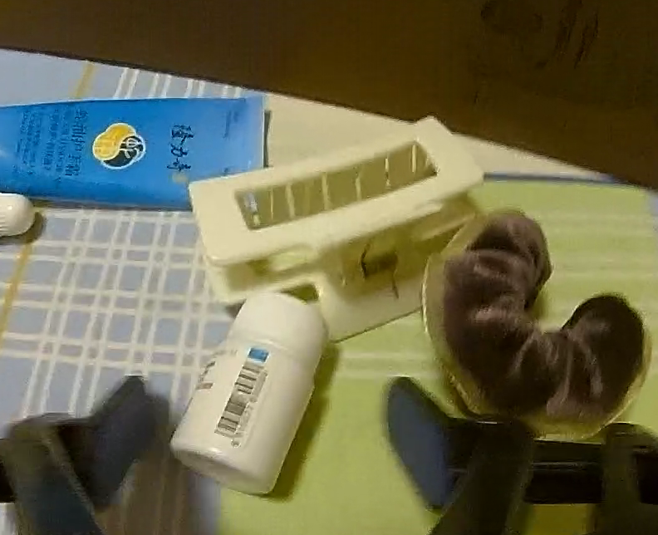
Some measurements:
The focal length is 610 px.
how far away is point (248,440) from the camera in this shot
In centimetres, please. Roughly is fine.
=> Around 14 centimetres.
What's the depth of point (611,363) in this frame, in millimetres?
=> Around 142 millimetres.
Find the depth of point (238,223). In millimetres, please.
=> Around 169 millimetres.
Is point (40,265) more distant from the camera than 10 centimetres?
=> Yes.
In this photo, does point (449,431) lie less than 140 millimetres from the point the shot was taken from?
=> Yes.
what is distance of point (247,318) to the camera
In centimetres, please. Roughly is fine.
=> Around 16 centimetres.
